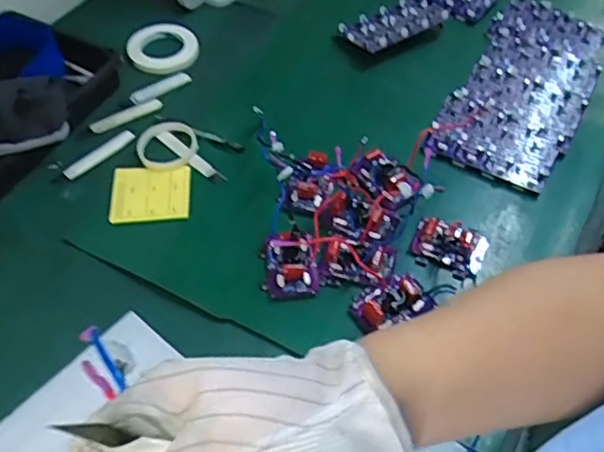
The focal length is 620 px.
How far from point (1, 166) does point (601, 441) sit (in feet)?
2.98

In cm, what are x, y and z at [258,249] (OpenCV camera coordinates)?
(-5.9, 3.2, 85.7)

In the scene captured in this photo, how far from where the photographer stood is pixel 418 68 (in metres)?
1.11

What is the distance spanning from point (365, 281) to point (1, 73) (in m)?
0.75

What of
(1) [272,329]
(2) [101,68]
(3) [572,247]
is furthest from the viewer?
(2) [101,68]

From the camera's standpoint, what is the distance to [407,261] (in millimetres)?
843

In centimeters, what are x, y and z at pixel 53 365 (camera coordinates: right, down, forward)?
(-30.1, 16.9, 76.7)

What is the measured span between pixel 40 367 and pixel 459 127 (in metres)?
0.68

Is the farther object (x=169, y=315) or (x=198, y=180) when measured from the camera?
(x=198, y=180)

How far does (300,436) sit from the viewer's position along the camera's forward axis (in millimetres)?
225

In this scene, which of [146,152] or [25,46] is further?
[25,46]

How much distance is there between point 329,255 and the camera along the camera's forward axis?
82.0 cm

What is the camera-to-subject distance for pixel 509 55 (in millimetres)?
1052

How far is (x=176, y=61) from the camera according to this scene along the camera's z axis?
3.578 ft

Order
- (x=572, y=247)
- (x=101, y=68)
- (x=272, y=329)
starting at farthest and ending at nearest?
(x=101, y=68) → (x=572, y=247) → (x=272, y=329)

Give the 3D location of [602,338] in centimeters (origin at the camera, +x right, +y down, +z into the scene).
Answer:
(15.6, 5.8, 31.5)

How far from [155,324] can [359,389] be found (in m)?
0.59

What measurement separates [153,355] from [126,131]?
392 millimetres

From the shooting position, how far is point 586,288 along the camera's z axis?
0.33m

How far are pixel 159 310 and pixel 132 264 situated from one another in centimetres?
8.2

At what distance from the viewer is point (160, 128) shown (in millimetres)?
981

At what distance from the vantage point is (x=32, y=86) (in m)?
0.88

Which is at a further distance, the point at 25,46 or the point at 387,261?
the point at 25,46
